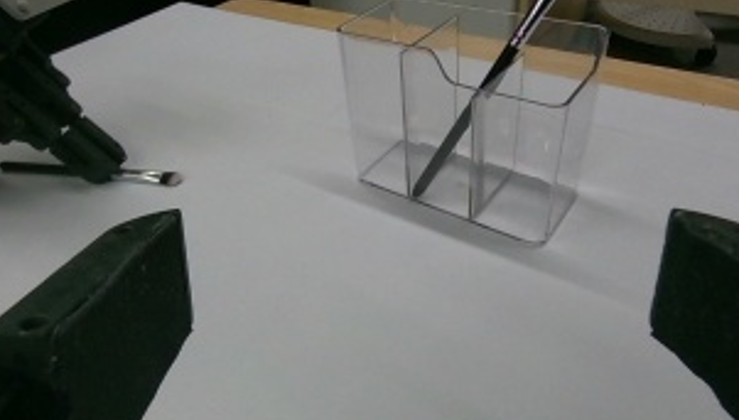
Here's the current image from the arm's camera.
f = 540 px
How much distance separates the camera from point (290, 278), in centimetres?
28.4 centimetres
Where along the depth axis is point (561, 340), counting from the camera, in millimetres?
239 millimetres
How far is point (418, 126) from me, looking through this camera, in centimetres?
28.6 centimetres
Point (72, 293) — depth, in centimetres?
6.6 centimetres
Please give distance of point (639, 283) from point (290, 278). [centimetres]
17.5 centimetres
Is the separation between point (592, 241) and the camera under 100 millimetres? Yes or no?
no
